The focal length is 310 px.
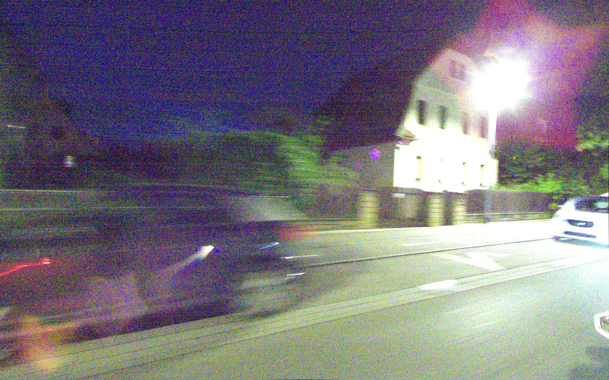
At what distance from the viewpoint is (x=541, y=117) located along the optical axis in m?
34.2

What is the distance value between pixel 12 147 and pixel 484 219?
2135 cm

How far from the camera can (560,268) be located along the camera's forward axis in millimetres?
6527

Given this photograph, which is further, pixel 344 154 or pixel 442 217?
pixel 344 154

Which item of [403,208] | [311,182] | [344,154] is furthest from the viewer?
[344,154]

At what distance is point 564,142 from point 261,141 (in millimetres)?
24266

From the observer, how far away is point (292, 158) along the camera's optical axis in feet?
30.4

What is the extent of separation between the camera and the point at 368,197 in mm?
11114

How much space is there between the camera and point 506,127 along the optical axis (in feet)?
88.7

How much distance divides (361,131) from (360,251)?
12.6 m

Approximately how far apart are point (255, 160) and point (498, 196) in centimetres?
1307

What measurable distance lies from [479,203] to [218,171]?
12.5 metres

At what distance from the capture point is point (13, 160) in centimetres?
1477

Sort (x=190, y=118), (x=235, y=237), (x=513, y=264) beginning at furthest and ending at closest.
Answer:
1. (x=190, y=118)
2. (x=513, y=264)
3. (x=235, y=237)

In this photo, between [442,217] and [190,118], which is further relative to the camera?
[442,217]

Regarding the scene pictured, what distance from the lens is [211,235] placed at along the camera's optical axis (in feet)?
10.8

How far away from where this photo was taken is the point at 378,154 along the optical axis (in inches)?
694

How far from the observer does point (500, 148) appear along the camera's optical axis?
833 inches

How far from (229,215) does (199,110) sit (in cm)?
559

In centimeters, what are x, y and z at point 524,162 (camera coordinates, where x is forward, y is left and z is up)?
(2146, -1496, 193)

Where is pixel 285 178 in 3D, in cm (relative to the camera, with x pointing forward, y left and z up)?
(903, 60, 38)

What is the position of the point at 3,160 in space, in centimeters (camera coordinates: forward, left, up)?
(1325, 1288, 130)

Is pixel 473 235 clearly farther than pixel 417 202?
No
